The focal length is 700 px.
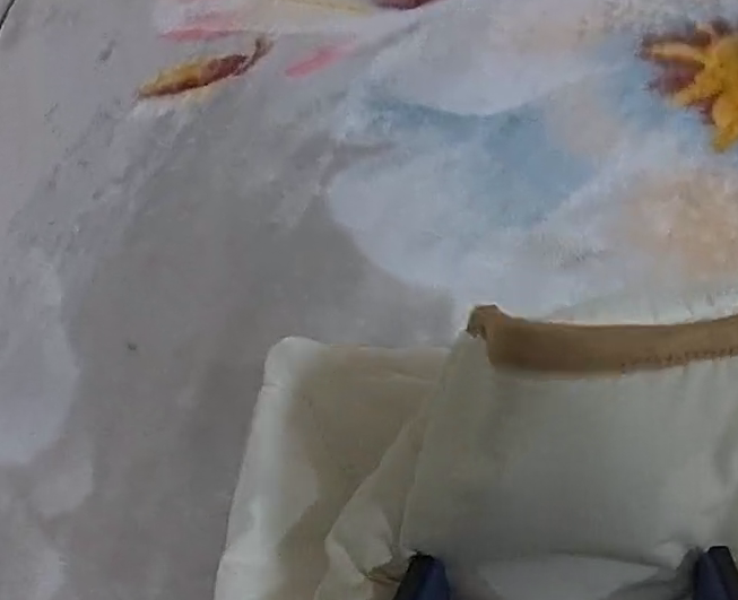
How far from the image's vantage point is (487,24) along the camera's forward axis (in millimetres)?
245

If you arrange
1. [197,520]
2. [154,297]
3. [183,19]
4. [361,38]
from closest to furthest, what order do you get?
[197,520], [154,297], [361,38], [183,19]

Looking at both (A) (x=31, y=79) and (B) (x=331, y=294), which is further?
(A) (x=31, y=79)

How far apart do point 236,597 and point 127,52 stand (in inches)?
9.69

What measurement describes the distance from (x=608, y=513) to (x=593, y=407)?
0.067ft

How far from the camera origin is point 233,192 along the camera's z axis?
22.7 cm

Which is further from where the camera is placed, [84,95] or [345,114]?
[84,95]

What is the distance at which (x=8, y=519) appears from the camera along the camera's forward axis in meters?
0.19

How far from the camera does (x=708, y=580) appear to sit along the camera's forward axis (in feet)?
0.33

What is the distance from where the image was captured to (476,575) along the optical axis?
0.12 m

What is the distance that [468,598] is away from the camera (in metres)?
0.13

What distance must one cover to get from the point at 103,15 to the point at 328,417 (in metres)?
0.27

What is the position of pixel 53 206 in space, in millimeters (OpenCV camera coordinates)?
(-124, -38, 251)

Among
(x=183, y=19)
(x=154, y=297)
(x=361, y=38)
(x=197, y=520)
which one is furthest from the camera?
(x=183, y=19)

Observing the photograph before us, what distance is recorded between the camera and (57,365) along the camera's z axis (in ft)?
0.69

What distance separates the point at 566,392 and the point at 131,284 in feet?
0.52

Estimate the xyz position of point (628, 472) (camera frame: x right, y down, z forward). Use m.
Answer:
(0.043, 0.029, 0.110)

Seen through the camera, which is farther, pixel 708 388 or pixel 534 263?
pixel 534 263

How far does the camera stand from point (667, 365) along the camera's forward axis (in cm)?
10.6

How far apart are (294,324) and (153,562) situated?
0.07 meters

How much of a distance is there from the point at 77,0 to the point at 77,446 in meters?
0.26

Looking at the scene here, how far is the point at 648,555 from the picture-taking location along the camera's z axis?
11.3cm

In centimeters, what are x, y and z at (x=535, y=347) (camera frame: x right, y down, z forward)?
(2.6, 0.7, 10.8)
